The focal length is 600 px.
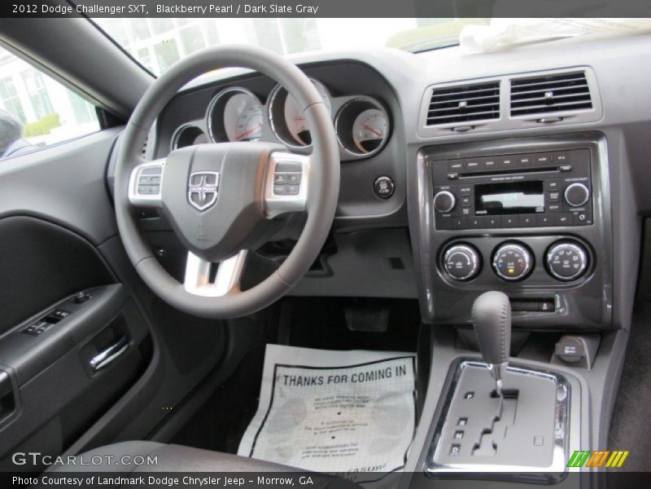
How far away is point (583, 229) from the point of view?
1042 millimetres

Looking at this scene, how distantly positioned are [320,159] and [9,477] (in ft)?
2.66

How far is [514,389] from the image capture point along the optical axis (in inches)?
40.9

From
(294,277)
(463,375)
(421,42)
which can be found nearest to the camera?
(294,277)

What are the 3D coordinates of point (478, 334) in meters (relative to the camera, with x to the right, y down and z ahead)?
(0.25, 0.14, 0.96)

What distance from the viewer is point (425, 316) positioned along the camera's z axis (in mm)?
1208

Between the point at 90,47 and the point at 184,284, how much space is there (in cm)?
68

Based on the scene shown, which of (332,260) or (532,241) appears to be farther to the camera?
(332,260)

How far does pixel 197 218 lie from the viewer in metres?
1.01

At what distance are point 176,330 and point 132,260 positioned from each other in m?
0.50

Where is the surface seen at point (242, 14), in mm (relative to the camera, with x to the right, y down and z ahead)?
(-189, -521, 1358)

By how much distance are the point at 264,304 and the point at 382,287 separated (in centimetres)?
57

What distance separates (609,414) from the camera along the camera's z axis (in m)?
1.03

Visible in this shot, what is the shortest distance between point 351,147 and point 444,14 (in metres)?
0.36

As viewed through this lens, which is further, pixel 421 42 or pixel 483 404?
pixel 421 42

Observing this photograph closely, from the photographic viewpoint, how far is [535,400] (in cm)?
101

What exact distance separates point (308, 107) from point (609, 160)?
20.3 inches

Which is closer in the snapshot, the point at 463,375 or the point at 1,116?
the point at 463,375

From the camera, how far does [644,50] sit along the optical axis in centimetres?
103

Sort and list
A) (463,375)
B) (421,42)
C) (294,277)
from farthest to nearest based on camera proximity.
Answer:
(421,42) > (463,375) > (294,277)

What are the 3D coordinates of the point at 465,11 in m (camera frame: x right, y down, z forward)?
(0.30, -0.50, 1.30)

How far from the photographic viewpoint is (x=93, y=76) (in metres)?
1.40

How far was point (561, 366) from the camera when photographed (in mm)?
1073
